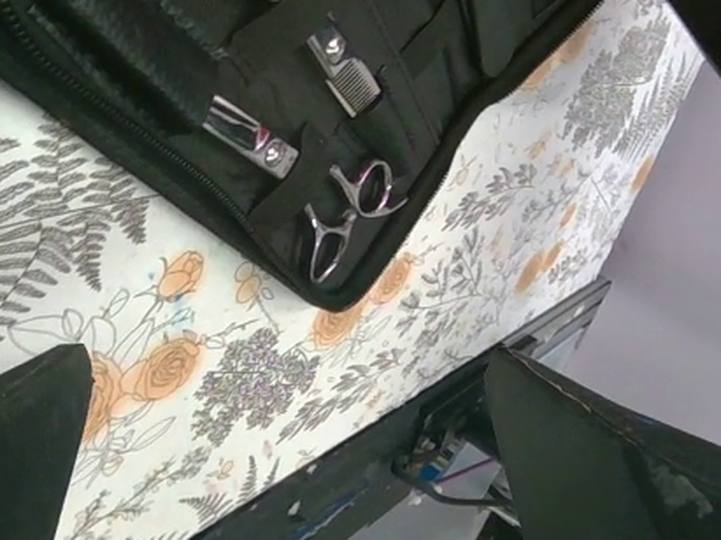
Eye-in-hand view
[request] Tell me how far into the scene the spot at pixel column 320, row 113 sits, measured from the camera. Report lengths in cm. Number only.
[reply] 23.0
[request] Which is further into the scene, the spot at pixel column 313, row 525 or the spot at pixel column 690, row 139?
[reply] spot at pixel column 690, row 139
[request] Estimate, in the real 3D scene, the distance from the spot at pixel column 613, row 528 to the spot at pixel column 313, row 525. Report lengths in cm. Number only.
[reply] 38.0
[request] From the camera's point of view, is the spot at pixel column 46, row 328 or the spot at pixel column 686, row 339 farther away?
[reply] spot at pixel column 686, row 339
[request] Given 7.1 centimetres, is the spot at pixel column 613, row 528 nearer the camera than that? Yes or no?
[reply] no
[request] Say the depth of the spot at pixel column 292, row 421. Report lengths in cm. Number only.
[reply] 34.6
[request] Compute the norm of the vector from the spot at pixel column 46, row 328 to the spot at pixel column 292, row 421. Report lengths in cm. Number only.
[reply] 17.6
